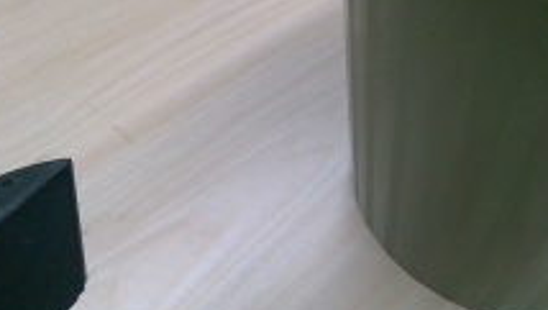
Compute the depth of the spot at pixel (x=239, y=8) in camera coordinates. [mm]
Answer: ~398 mm
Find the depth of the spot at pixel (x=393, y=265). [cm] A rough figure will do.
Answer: ~27 cm
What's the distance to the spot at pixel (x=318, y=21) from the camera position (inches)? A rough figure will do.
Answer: ~15 in
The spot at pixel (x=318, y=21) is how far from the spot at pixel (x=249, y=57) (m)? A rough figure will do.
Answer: ~0.06 m
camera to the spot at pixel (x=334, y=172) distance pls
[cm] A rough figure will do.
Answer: ~30 cm
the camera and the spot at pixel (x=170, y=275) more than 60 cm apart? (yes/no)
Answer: no
